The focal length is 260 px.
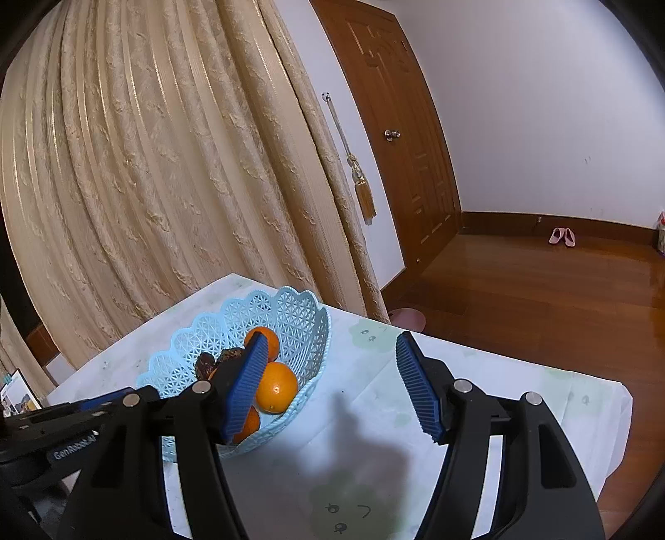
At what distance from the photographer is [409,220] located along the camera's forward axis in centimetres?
154.3

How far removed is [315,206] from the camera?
0.887 metres

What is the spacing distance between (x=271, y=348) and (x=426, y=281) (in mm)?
1574

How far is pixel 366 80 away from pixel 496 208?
1.468m

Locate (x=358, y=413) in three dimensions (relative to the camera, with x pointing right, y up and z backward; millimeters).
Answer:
(21, -104, -170)

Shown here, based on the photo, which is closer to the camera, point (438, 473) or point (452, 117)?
point (438, 473)

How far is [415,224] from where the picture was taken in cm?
160.0

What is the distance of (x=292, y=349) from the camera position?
251 mm

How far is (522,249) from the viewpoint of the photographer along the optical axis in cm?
153.9

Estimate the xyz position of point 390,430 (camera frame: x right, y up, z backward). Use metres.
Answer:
(0.042, -0.108, -0.148)

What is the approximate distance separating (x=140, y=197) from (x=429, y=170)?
5.789ft

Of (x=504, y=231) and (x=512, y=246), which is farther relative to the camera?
(x=504, y=231)

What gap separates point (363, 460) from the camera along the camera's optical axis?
132 mm

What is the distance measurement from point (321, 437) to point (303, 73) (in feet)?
3.492

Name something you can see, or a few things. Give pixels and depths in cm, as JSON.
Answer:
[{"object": "desk", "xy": [374, 415], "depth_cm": 16.3}]

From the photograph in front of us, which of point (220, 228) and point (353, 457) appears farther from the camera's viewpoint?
point (220, 228)

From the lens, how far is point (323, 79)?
101.0 centimetres

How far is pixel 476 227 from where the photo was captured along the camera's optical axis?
201.9 cm
